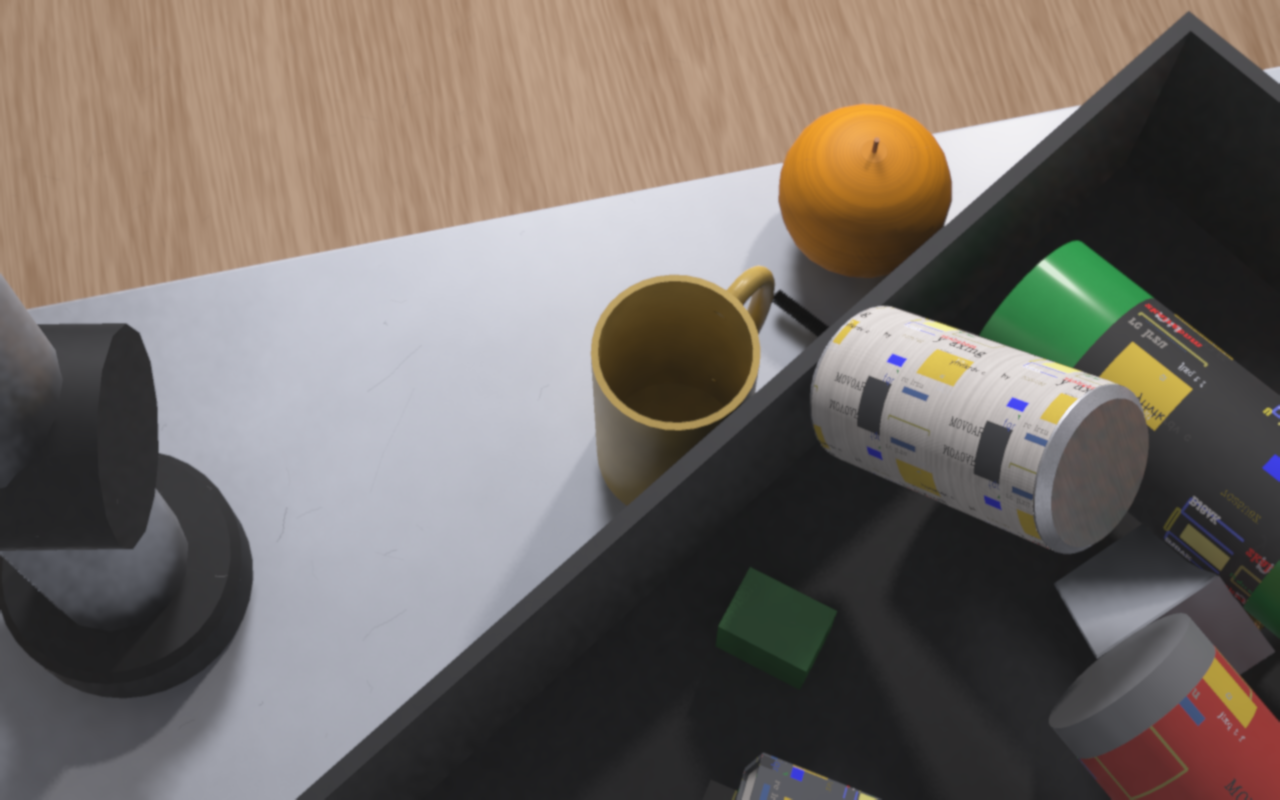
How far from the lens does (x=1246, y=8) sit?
5.764ft

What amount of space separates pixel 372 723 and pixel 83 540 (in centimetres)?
20.4

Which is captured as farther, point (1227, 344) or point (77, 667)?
point (1227, 344)

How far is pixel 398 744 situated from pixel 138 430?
0.505 feet

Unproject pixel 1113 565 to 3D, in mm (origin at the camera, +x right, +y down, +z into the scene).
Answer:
(203, 71, 781)

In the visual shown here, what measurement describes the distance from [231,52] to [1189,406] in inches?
48.27

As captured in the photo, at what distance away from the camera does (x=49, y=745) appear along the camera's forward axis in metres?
0.804

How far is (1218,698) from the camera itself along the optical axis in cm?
67.1

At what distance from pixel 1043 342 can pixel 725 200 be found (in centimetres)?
21.3

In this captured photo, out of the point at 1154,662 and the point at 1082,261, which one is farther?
the point at 1082,261

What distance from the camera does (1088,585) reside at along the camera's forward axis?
0.782 m

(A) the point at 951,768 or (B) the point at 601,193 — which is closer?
(A) the point at 951,768

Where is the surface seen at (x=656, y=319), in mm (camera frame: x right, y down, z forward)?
(7, -35, 797)

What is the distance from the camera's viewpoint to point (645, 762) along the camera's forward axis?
0.798 meters

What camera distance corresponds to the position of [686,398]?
0.862 meters

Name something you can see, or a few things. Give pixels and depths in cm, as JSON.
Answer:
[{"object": "mug", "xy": [672, 370], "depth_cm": 85.1}]

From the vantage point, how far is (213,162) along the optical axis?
1692mm

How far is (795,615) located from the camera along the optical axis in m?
0.789
